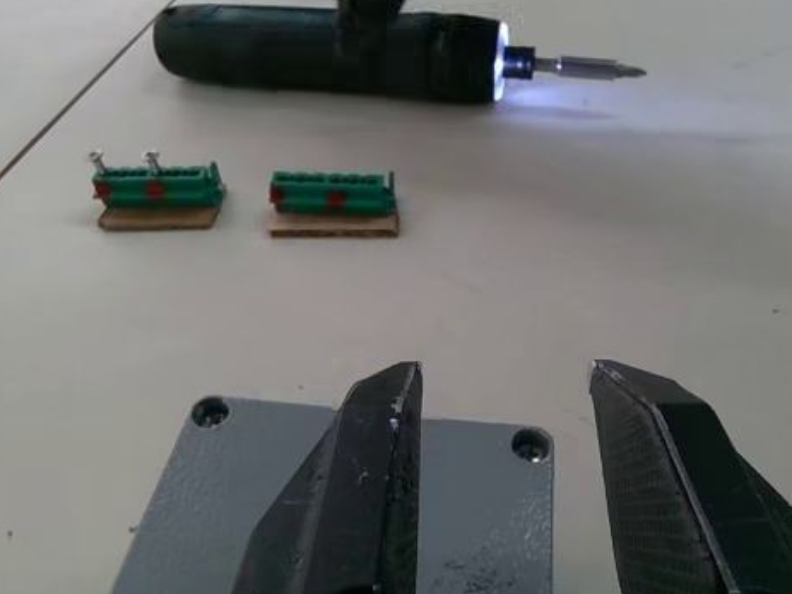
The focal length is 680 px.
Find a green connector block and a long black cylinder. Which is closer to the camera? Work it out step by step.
Green connector block: at (298, 192), depth ~ 26.5 cm
Long black cylinder: at (438, 57), depth ~ 31.0 cm
Compare the depths: 26.5 < 31.0
Closer: green connector block
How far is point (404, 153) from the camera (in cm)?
30.5
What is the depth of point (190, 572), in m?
0.124
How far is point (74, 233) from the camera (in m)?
0.270
